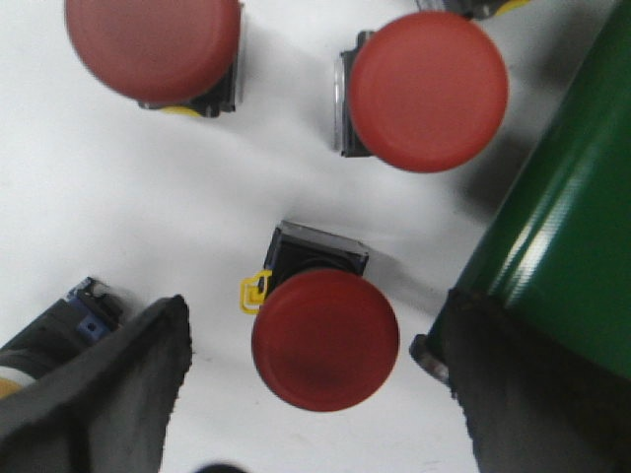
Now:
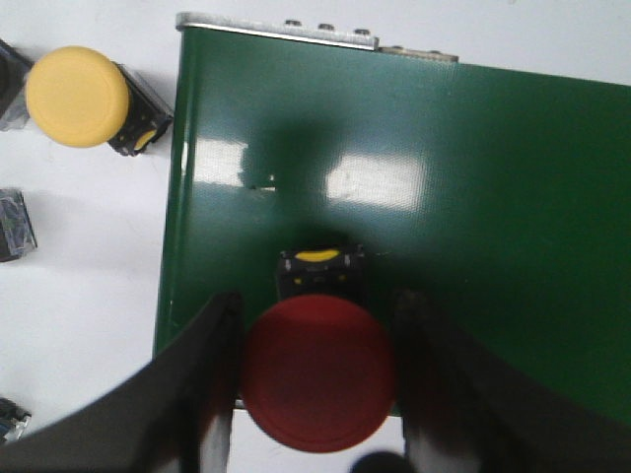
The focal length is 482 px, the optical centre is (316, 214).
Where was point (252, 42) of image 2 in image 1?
out of view
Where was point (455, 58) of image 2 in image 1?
out of view
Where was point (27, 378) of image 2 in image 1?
[152, 275]
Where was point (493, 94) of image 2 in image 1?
out of view
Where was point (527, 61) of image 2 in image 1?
out of view
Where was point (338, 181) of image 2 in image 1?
out of view
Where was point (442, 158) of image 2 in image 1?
out of view
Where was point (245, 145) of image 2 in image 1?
out of view
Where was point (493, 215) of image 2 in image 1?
out of view
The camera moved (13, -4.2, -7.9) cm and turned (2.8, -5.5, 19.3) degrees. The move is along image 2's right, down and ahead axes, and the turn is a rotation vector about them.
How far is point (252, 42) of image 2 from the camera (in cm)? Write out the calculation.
Same point in image 1: out of view, so can't triangulate
Depth by eye ≈ 19.1 cm
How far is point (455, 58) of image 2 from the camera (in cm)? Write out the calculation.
Same point in image 1: out of view, so can't triangulate
Depth by eye ≈ 19.6 cm
